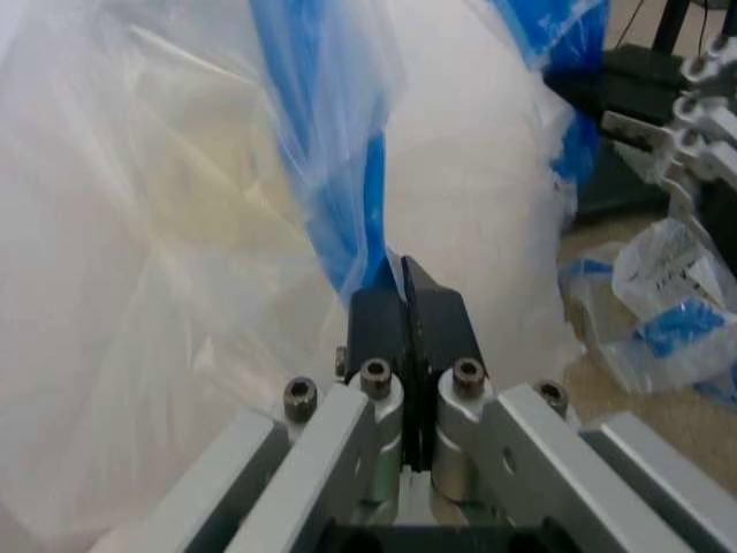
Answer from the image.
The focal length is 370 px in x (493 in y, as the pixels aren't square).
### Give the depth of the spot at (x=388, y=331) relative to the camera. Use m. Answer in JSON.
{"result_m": 0.106}

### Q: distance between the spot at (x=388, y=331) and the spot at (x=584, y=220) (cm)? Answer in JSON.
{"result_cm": 104.7}

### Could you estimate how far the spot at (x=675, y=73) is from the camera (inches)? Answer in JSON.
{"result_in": 7.4}

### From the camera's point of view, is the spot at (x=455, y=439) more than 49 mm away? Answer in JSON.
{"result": true}

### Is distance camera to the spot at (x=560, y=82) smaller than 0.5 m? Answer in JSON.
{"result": true}

